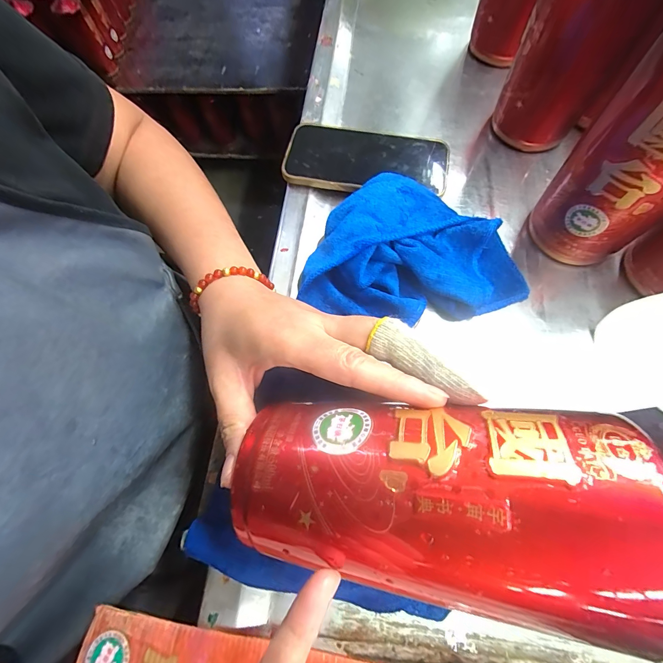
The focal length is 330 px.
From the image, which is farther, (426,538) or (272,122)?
(272,122)

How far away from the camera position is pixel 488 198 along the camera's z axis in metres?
0.326

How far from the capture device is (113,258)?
0.204 meters

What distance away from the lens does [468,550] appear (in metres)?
0.118

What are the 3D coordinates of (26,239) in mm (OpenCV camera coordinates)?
(-149, -45, 163)

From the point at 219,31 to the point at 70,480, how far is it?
1.314 m

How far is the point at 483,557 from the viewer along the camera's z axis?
116 millimetres

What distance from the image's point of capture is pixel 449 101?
37.7 centimetres

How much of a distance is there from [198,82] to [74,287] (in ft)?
3.524

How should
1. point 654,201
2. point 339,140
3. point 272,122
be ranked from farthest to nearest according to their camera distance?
point 272,122, point 339,140, point 654,201

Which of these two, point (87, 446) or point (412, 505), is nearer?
point (412, 505)

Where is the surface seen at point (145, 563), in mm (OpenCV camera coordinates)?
(-131, 164, 236)

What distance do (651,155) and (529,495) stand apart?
0.688ft

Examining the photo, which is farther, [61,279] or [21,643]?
[21,643]

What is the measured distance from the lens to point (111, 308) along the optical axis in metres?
0.193

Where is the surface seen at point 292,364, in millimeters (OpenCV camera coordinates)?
(-20, 17, 172)

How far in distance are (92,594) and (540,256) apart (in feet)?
1.427

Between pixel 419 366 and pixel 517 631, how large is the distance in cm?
18.7

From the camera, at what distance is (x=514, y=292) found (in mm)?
284

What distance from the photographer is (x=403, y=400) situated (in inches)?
6.23

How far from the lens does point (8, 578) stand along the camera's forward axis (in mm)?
150

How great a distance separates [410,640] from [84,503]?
0.207 meters

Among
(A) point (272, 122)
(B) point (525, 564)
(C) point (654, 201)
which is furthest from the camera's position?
(A) point (272, 122)
